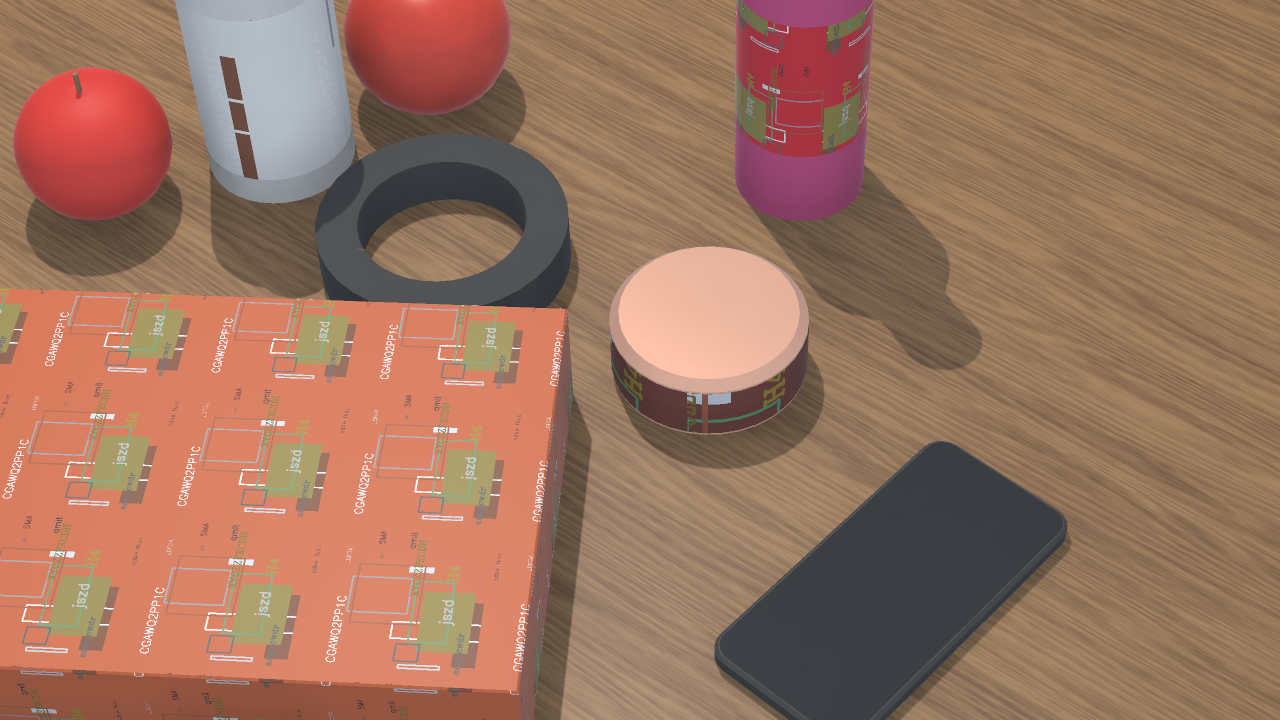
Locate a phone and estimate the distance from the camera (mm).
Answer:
(891, 590), 950 mm

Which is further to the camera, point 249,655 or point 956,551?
point 956,551

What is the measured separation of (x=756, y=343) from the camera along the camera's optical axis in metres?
1.004

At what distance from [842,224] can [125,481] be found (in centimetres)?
35.3

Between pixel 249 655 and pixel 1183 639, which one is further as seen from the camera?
pixel 1183 639

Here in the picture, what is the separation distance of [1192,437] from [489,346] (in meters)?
0.298

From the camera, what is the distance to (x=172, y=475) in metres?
0.939

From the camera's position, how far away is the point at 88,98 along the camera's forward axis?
107.2cm

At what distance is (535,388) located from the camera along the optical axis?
37.99 inches

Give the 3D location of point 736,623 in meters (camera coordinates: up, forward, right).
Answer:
(-0.103, 0.941, 0.038)

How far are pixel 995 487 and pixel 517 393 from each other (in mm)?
200

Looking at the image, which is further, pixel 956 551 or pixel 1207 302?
pixel 1207 302

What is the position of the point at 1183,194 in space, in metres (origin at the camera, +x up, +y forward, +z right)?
(0.076, 1.107, 0.251)

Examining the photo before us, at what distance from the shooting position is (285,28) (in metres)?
1.045

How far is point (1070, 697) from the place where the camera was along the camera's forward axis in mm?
924

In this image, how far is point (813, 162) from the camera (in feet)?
3.526

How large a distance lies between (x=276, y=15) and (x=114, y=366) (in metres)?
0.173

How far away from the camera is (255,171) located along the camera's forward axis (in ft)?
3.619
